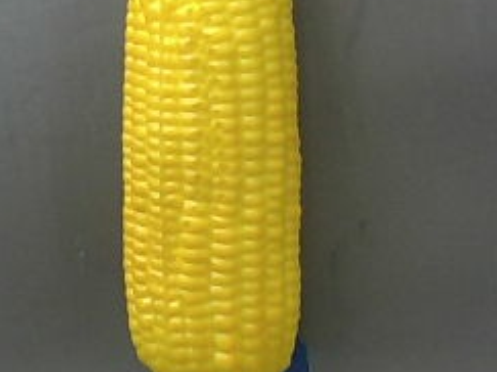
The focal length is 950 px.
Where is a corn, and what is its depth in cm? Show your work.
Position in the image: (211, 99)
Edges: (125, 60), (295, 60)
Apparent span = 295 − 125 = 170 px
Real span ≈ 4.6 cm
Depth = focal length × real span ÷ apparent span = 950 × 4.6 ÷ 170 = 25.7 cm
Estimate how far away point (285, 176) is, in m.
0.260
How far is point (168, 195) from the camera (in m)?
0.255
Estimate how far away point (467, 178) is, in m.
0.291
